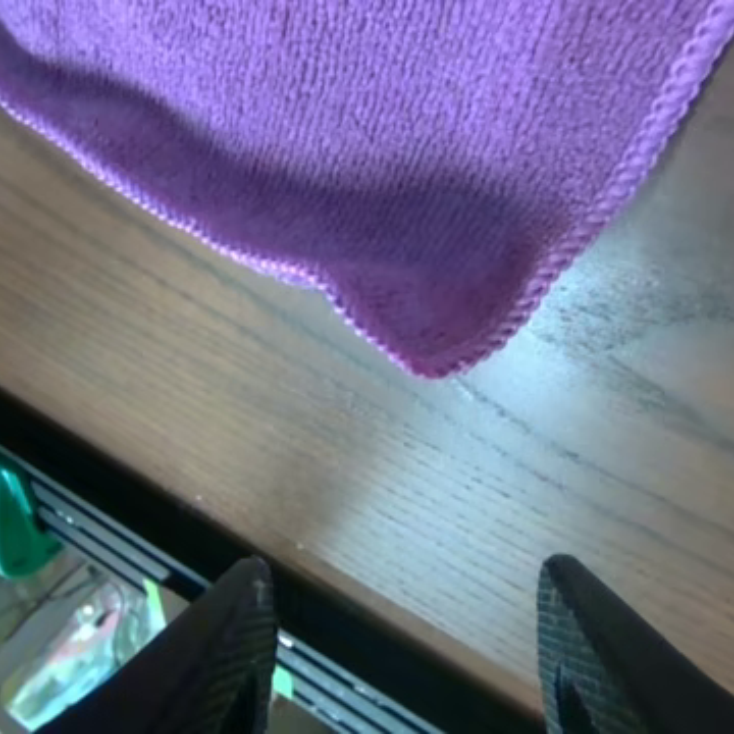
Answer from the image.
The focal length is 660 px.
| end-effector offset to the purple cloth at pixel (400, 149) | right 0 cm / up 6 cm / forward 6 cm |
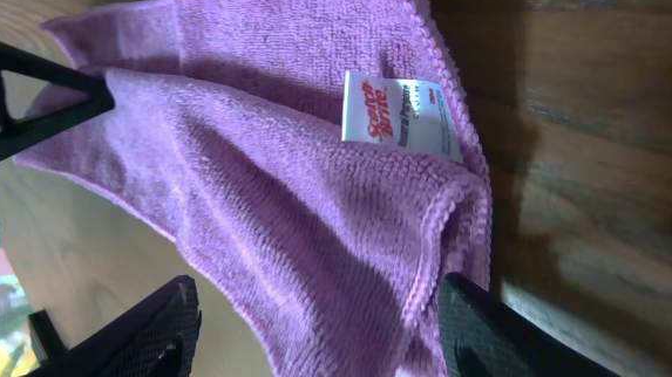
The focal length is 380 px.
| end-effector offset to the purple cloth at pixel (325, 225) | right 0 cm / up 0 cm / forward 3 cm |
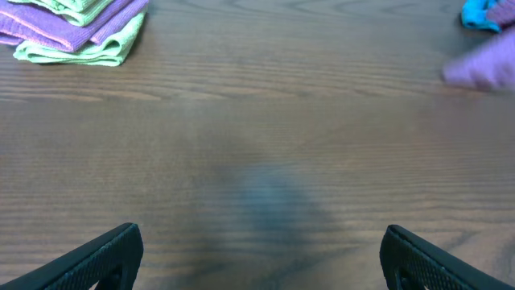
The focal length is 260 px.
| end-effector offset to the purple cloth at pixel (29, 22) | left 25 cm / up 7 cm / forward 24 cm |
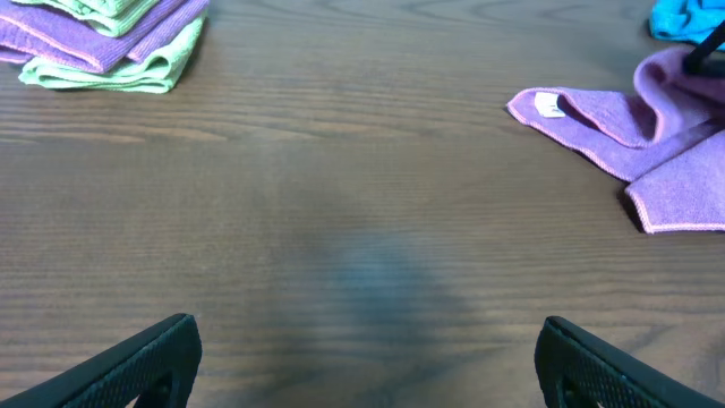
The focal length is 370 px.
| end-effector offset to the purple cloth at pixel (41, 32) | left 25 cm / up 7 cm / forward 24 cm |
